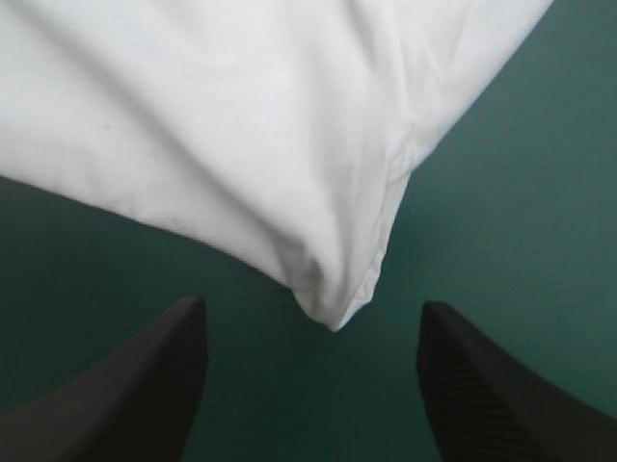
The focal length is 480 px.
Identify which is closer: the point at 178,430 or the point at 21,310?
the point at 178,430

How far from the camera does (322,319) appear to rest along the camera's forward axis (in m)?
0.197

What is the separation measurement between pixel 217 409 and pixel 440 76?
170mm

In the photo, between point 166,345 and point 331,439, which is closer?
point 166,345

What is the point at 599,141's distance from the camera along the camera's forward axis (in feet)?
0.609

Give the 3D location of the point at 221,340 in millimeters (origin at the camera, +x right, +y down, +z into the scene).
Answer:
(-38, 58, 210)

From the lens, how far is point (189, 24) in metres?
0.187

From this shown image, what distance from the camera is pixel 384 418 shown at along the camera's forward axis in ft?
0.687

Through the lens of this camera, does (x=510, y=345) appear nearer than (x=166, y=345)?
No

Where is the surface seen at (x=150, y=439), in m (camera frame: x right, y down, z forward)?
(-0.028, 0.041, 0.085)

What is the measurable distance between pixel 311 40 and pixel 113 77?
0.081 m

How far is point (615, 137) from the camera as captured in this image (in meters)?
0.185

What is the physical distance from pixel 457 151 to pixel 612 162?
59 millimetres

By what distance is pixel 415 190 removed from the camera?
0.194 meters

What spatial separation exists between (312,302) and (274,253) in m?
0.026

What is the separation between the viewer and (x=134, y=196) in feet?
0.662

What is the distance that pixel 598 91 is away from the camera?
18.3cm
